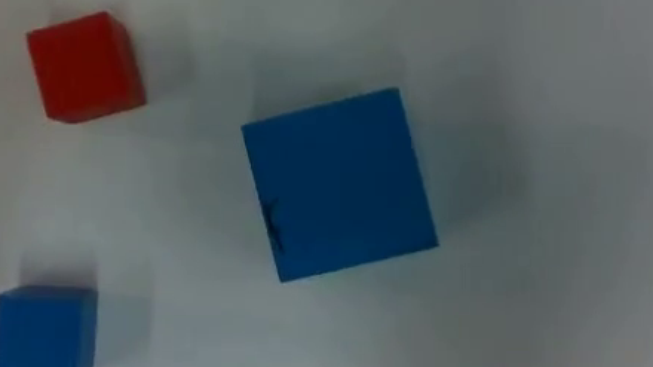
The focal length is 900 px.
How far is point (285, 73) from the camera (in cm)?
32.0
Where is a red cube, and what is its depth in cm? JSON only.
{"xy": [85, 66], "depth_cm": 29.8}
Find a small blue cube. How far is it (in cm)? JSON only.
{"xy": [43, 335], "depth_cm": 29.6}
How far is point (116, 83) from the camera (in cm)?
29.8
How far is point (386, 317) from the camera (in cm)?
31.4
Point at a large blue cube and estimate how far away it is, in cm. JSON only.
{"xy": [337, 183], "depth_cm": 26.8}
